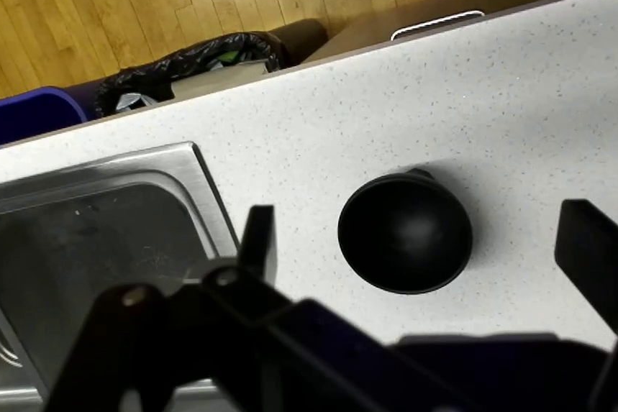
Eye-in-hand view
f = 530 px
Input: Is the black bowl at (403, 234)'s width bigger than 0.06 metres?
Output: Yes.
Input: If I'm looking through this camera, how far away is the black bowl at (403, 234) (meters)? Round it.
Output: 0.53 metres.
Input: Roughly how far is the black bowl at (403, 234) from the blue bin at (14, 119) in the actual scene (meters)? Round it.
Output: 0.97 metres.
